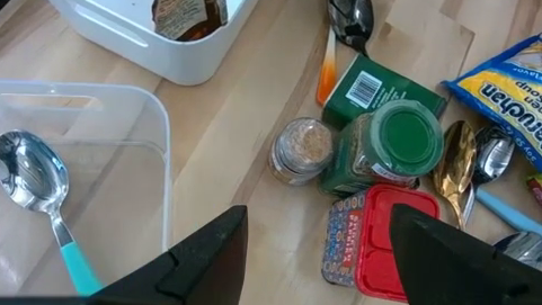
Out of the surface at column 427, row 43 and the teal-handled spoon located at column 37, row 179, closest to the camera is the teal-handled spoon located at column 37, row 179.
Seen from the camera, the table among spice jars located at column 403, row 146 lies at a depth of 195 mm.
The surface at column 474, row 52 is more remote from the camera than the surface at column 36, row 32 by 56 mm.
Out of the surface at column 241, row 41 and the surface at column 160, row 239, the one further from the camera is the surface at column 241, row 41.
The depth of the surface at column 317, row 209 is 288 mm.
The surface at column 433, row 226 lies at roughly 86 mm from the camera.
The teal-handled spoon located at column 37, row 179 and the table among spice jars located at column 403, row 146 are 230 mm apart.
